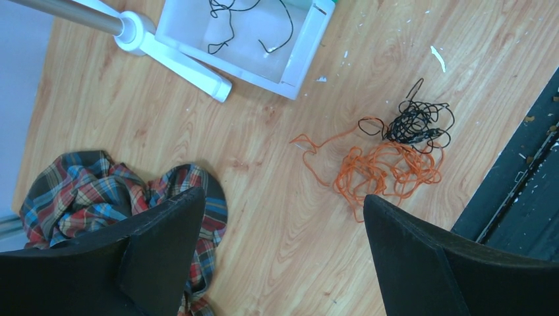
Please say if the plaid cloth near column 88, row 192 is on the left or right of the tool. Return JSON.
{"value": "left"}
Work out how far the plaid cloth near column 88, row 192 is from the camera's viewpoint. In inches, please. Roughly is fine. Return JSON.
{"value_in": 17}
